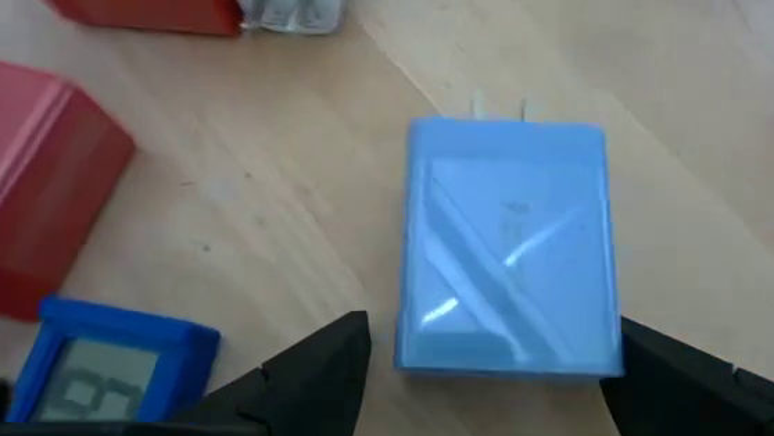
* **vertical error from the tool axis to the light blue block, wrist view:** Up by 1 inch.
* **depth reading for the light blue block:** 3 inches.
